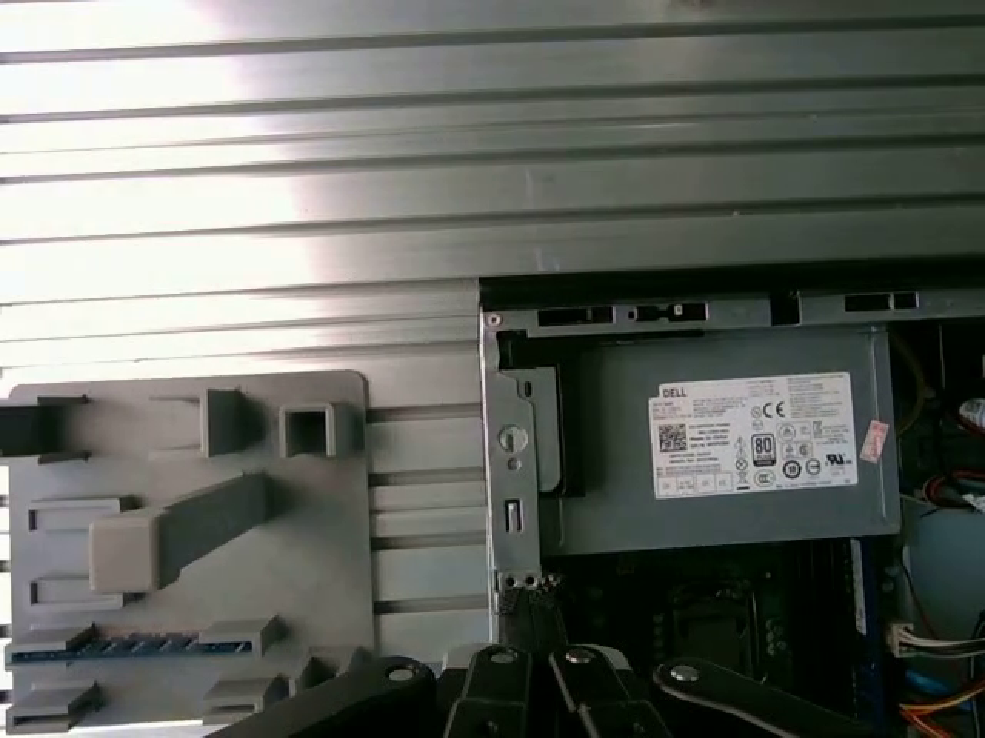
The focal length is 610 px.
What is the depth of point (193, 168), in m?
0.383
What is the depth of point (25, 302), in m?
0.378
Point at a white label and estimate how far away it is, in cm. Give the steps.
Position in the image: (761, 434)
Edge pixels: (651, 442), (852, 428)
Apparent size = sqrt((852 - 651)^2 + (442 - 428)^2) = 201 px
Real size ≈ 7.7 cm
Distance from the camera = focal length * real size / apparent size = 610 * 7.7 / 201 = 23.4 cm
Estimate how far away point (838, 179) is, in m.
0.389
